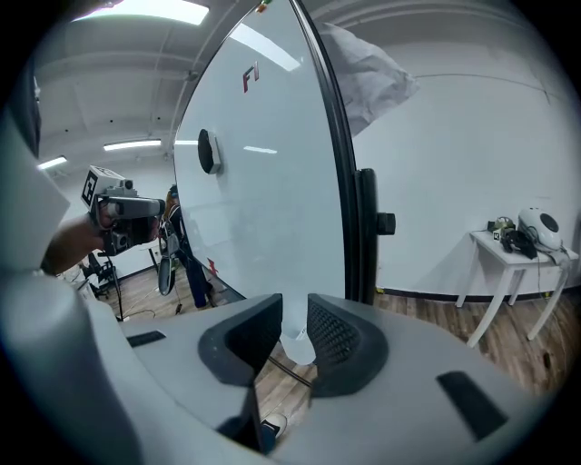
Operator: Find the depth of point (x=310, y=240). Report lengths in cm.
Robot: 19.7
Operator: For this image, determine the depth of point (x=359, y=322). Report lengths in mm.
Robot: 60
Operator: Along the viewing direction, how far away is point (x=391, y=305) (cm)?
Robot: 116.1
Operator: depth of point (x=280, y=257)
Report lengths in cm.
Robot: 25.0
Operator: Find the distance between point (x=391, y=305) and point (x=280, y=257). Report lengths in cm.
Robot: 159.8
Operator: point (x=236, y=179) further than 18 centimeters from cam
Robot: Yep
